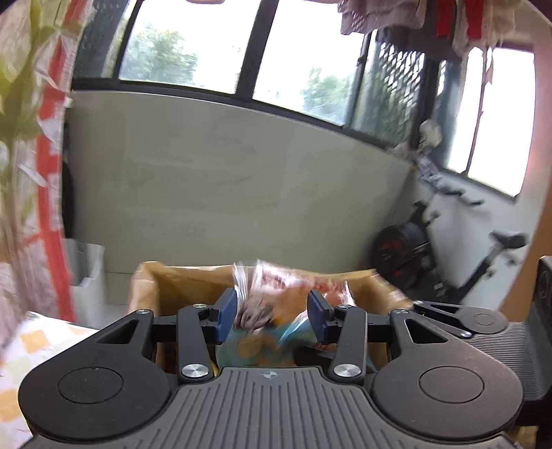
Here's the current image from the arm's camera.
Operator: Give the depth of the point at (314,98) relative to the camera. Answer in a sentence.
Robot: It's 4.8 ft away.
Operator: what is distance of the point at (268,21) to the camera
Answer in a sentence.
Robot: It's about 3.7 ft away.
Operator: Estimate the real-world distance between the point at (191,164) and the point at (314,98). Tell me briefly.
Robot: 2.9 ft
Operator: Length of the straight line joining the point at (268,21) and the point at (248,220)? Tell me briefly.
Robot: Looks like 4.0 ft.
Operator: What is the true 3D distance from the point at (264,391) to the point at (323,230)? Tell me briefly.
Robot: About 5.5 ft, straight-line.
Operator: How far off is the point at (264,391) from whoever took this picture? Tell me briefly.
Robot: Somewhere near 0.2 ft.
